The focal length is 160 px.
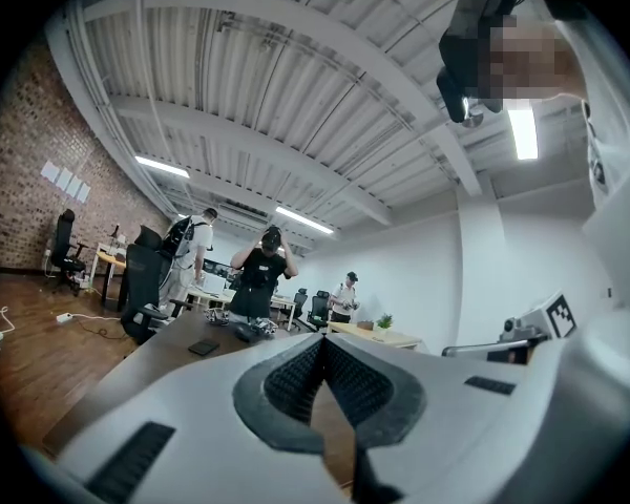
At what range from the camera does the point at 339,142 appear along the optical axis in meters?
1.798

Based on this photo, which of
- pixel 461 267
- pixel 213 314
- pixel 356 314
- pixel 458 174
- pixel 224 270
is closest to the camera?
pixel 213 314

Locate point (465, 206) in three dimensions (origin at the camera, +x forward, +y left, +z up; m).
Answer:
(1.533, -1.945, 0.602)

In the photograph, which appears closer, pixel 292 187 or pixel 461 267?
pixel 461 267

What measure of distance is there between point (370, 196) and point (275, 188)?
187.6cm

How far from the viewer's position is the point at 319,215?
3.756m

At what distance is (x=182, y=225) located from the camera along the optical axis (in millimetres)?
1376

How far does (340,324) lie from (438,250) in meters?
1.780

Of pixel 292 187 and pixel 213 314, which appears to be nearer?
pixel 213 314

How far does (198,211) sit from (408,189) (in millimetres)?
5411

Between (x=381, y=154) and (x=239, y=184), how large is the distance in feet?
9.359

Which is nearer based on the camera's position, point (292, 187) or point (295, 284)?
point (292, 187)

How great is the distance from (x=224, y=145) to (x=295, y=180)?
4.461 ft

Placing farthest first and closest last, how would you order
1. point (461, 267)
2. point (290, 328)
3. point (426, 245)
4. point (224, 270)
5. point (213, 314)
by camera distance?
point (224, 270) > point (290, 328) > point (426, 245) > point (461, 267) > point (213, 314)

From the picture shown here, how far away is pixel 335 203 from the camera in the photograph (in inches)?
123.12

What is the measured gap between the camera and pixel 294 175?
2613 mm

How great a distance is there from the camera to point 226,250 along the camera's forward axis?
5.017m

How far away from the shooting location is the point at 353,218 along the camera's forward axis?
3.571 m

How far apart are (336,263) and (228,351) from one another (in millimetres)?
3508

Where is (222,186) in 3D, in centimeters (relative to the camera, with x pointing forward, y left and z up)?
(304.5, 202.3, 142.7)

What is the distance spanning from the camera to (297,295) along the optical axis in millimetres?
4284

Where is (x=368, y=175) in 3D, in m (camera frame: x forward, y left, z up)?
(2.235, -0.811, 1.180)

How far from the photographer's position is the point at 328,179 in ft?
7.221
